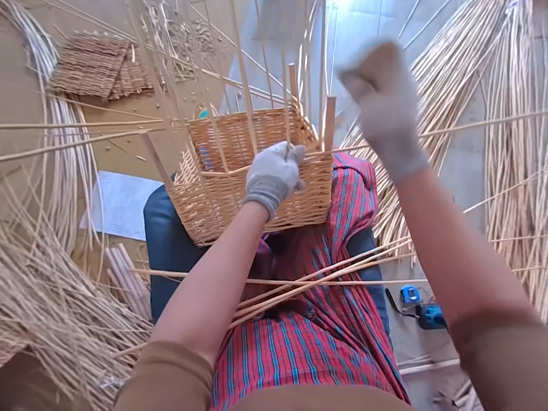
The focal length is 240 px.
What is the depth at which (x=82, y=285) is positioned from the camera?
773 mm

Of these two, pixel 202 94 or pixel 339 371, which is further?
pixel 202 94

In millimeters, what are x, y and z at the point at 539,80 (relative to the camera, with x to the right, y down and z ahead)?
(1055, -497, 967)

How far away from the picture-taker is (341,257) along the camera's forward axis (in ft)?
1.57

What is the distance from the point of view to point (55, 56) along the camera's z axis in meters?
0.99

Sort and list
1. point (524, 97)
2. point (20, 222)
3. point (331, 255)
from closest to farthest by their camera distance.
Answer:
point (331, 255) → point (20, 222) → point (524, 97)

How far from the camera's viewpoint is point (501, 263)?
0.926 ft

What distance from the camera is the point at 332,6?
1097 mm

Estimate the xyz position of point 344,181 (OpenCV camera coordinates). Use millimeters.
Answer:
(156, -54, 536)

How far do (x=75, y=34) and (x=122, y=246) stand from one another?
0.92 m

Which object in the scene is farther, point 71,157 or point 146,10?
point 146,10

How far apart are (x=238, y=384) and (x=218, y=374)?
3.9 centimetres

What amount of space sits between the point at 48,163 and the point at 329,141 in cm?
103.3

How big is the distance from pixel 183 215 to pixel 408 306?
0.76m

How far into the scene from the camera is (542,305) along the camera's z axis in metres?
0.76

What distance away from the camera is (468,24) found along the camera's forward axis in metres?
1.01

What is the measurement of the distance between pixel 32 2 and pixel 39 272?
116.8 centimetres

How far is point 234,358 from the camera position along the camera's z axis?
37.7cm

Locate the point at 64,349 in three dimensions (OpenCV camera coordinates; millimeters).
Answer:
(-598, 413, 697)

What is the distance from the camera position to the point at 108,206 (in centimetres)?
87.2

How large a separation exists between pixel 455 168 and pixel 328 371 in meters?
0.91

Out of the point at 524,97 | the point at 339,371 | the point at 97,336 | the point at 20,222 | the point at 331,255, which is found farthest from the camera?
the point at 524,97

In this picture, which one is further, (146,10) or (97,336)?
(146,10)
